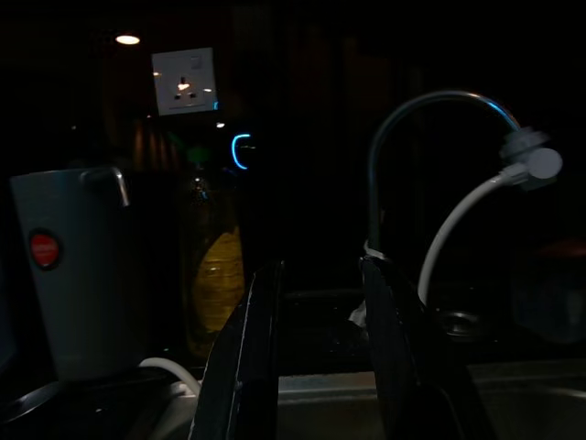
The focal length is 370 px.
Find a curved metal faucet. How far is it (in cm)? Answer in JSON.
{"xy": [449, 95], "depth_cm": 37.4}
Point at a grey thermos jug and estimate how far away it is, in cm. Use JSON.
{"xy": [71, 211], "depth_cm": 38.1}
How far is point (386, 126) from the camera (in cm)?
39.9
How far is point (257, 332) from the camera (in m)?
0.074
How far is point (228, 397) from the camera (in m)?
0.062
